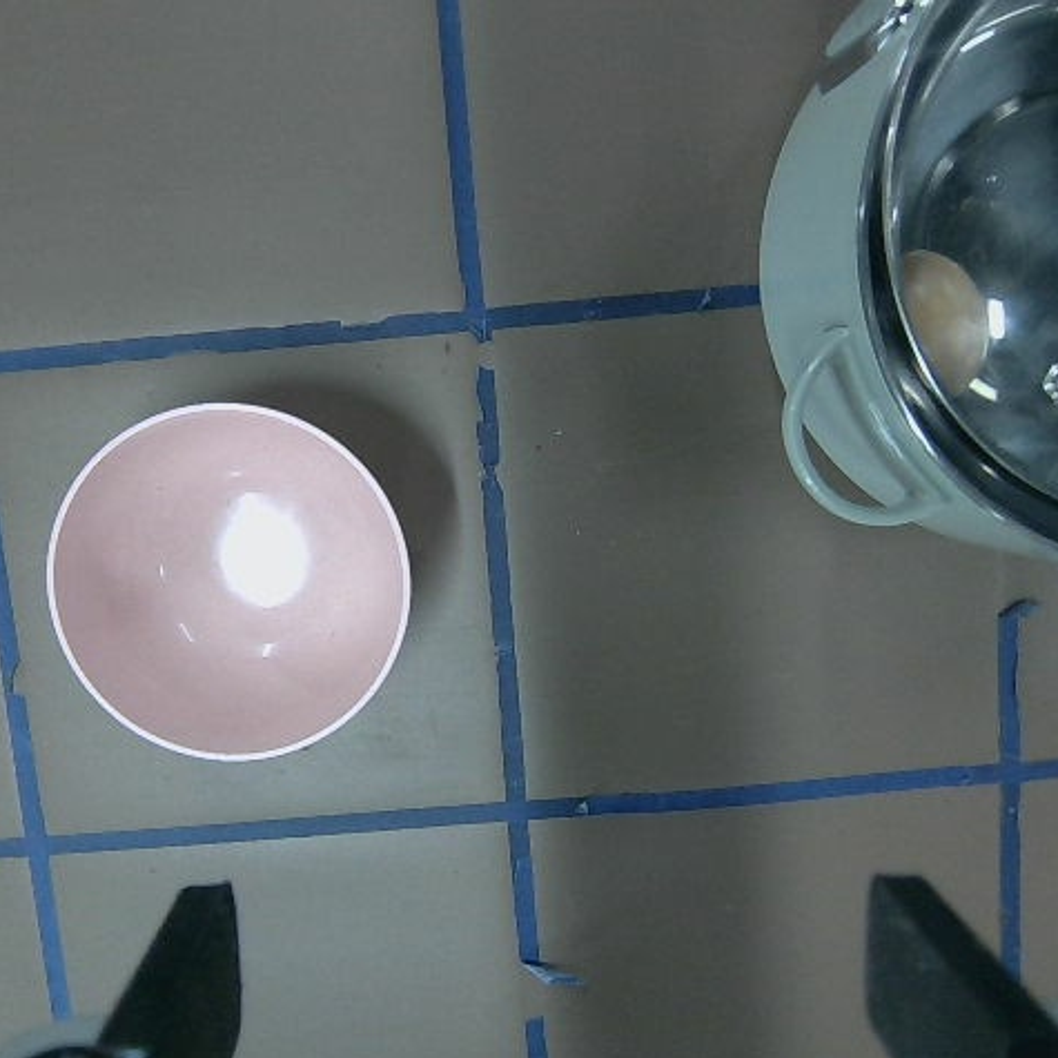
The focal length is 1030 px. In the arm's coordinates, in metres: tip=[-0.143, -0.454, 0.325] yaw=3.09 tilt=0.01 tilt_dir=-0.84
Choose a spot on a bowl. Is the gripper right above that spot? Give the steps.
Bowl: at (228, 557)
Where the gripper would land: (504, 587)
Error right in the image ≈ -0.129 m
Error up in the image ≈ 0.017 m
Image right, in the arm's axes = (cos(yaw), sin(yaw)) = (cos(3.09), sin(3.09)) = (-0.999, 0.052)
Image up, in the arm's axes = (-sin(yaw), cos(yaw)) = (-0.052, -0.999)
Move = error right × image right + error up × image up = -0.129 × (-0.999, 0.052) + 0.017 × (-0.052, -0.999) = (0.128, -0.024) m
Goal = tip + move = (-0.143, -0.454) + (0.128, -0.024) = (-0.015, -0.478) m
Length of the move = √(0.128² + (-0.024)²) = 0.130 m
Lined up (within 0.02 m)? 0.130 ≥ 0.02, so no
